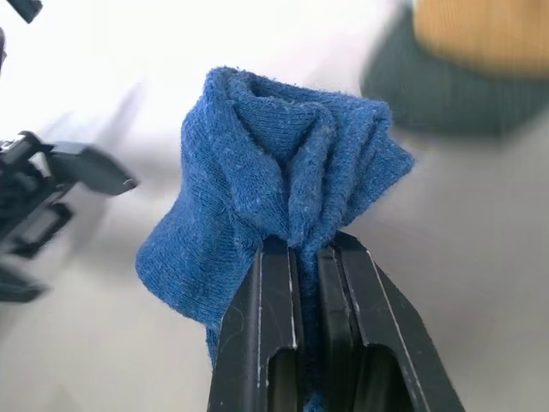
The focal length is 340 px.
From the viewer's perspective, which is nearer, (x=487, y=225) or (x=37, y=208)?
(x=487, y=225)

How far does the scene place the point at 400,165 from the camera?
0.089m

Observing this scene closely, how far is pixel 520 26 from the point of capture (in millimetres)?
118

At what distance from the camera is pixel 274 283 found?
67 millimetres

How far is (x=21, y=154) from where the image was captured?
174mm

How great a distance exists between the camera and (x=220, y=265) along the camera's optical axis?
10.1 centimetres

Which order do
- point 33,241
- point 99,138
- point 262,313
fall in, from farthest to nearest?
point 99,138 > point 33,241 > point 262,313

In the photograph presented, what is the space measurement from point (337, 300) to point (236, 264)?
0.135 ft

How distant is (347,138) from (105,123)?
25.2cm

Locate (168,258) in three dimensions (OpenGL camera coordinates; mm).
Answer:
(-32, -17, -108)

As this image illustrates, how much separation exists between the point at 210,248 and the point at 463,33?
0.127 m

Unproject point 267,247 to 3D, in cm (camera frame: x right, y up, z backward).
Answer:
(-0.1, -1.0, -8.1)

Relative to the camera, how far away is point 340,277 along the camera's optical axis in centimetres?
7.0

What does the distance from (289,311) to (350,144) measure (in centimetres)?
4.7

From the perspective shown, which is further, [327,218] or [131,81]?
[131,81]

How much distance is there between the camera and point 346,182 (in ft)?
0.275

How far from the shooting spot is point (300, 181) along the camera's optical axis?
8.3 cm

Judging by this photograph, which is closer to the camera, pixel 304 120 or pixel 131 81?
pixel 304 120

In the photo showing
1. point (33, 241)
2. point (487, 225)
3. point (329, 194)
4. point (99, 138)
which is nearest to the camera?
point (329, 194)

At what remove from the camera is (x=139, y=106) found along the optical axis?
0.262 m

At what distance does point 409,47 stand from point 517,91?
55mm

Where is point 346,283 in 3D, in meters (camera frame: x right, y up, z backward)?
(0.015, -0.016, -0.068)

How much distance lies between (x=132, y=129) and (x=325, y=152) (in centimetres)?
20.8
